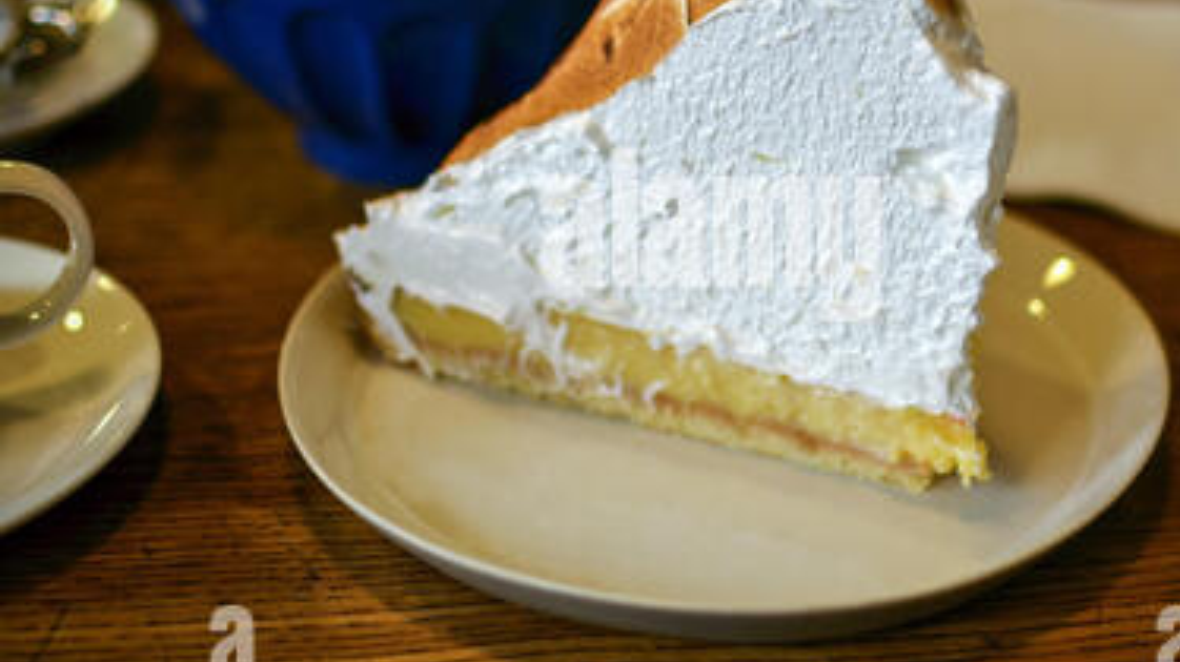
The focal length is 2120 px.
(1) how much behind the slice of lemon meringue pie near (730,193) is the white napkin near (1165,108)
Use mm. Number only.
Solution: 160
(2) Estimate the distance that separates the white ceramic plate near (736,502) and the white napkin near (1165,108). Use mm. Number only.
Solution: 224
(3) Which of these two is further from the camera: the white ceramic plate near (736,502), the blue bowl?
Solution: blue bowl
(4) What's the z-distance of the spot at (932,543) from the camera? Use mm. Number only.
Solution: 418
